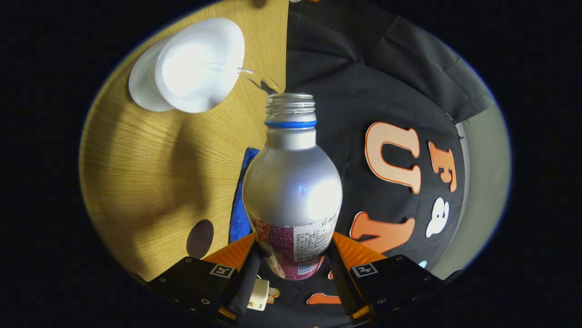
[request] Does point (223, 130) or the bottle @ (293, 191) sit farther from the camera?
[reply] Point (223, 130).
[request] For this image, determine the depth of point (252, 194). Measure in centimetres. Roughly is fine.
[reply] The depth is 7 cm.
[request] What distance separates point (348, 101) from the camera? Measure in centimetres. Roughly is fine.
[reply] Depth: 49 cm.
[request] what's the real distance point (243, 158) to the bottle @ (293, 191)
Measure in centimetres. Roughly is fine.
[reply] 31 cm or so.
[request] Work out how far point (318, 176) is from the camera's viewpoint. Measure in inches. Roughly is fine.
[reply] The depth is 3 in.
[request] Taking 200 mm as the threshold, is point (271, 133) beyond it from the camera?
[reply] no
